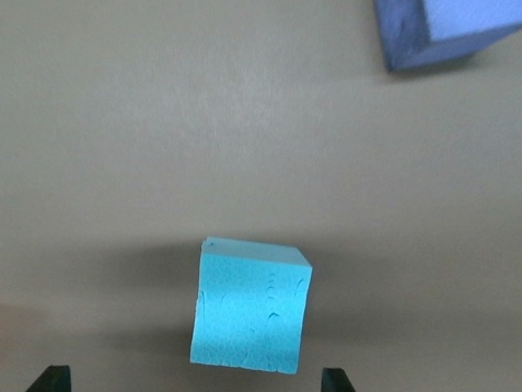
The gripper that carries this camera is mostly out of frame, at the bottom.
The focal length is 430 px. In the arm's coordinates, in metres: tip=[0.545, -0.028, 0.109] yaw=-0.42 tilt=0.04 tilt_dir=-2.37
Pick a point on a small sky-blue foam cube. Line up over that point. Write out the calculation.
Small sky-blue foam cube: pixel (251, 304)
Spot straight below the gripper: (206, 322)
Error right in the image ≈ 0.023 m
Error up in the image ≈ 0.009 m
Image right, in the arm's axes = (cos(yaw), sin(yaw)) = (cos(-0.42), sin(-0.42)) = (0.913, -0.408)
Image up, in the arm's axes = (-sin(yaw), cos(yaw)) = (0.408, 0.913)
Move = error right * image right + error up * image up = 0.023 * (0.913, -0.408) + 0.009 * (0.408, 0.913) = (0.025, -0.001) m
Goal = tip + move = (0.545, -0.028) + (0.025, -0.001) = (0.570, -0.029) m
Length of the move = sqrt(0.025^2 + (-0.001)^2) = 0.025 m
Already lined up (within 0.02 m)? 0.025 >= 0.02, so no
